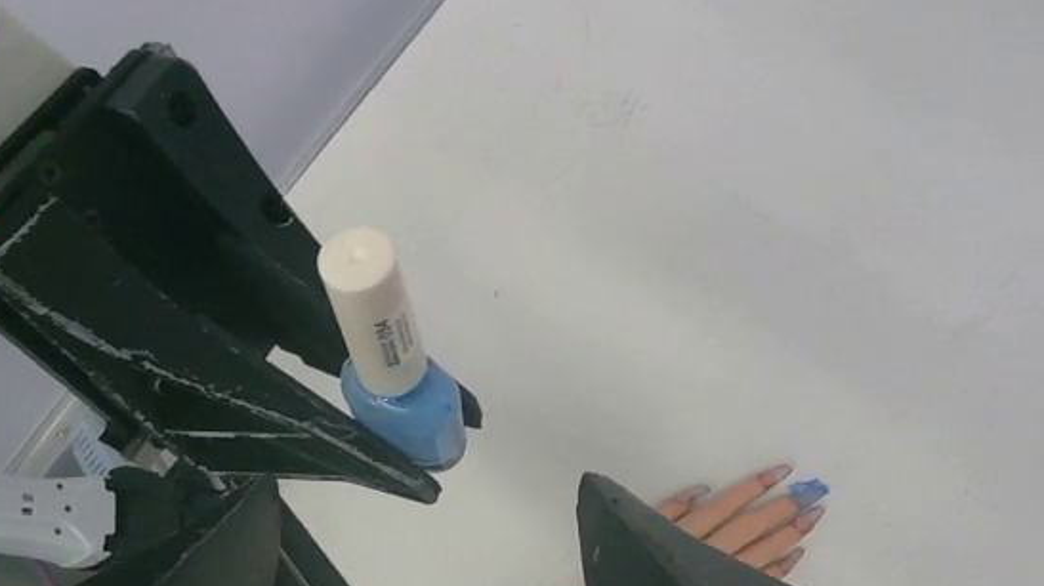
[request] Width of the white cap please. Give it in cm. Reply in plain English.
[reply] roughly 1.5 cm
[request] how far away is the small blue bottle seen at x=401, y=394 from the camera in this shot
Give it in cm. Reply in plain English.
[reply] Its depth is about 17.7 cm.
